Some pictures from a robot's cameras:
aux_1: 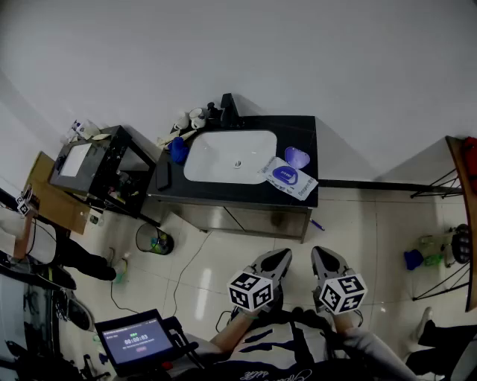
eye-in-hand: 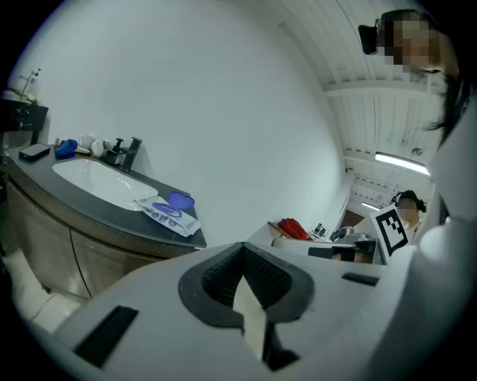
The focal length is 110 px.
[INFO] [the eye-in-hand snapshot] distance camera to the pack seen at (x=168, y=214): 31.0 centimetres
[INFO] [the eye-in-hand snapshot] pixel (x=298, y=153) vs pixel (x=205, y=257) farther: pixel (x=298, y=153)
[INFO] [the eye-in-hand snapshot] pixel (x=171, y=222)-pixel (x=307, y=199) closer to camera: pixel (x=171, y=222)
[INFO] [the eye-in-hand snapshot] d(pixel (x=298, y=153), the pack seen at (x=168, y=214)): 135.3 centimetres
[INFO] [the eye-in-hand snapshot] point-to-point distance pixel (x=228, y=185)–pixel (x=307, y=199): 136.8 centimetres
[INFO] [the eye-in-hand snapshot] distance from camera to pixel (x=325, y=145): 147.8 centimetres
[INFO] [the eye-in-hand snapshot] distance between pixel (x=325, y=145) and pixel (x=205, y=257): 212.1 centimetres
